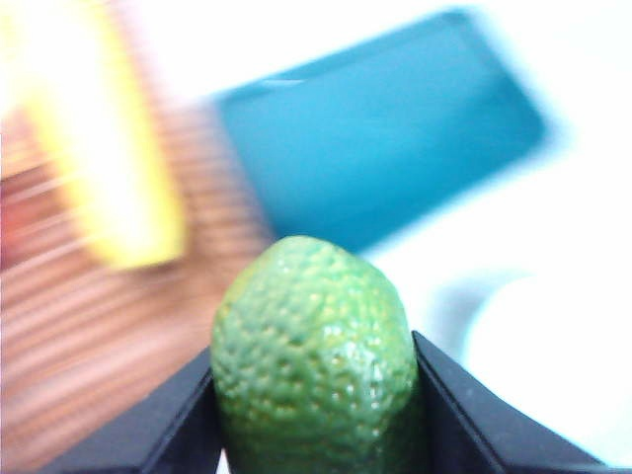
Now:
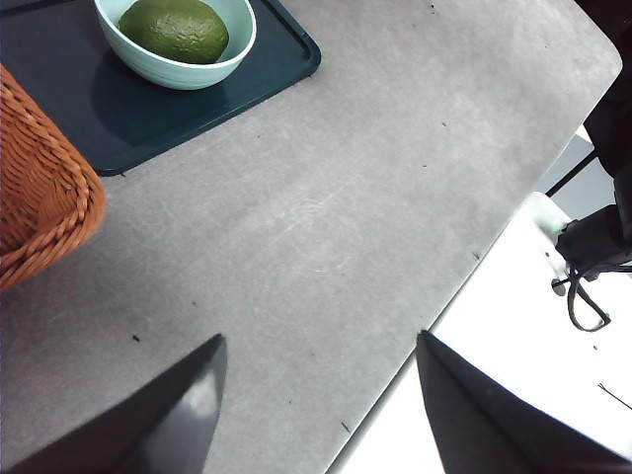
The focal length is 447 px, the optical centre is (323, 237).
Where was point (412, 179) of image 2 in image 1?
out of view
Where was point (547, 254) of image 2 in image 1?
out of view
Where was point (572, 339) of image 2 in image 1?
out of view
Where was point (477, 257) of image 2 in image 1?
out of view
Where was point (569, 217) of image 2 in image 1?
out of view
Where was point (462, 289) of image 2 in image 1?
out of view
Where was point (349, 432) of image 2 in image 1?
out of view
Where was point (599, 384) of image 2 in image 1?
out of view
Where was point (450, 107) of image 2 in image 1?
out of view
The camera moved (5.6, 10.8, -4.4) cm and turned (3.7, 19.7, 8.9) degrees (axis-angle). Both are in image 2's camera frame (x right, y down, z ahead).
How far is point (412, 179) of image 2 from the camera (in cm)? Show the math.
Match in image 1: out of view, so can't triangulate
Depth by eye ~ 45.9 cm
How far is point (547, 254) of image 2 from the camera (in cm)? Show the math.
Match in image 1: out of view, so can't triangulate
Depth by eye ~ 49.3 cm
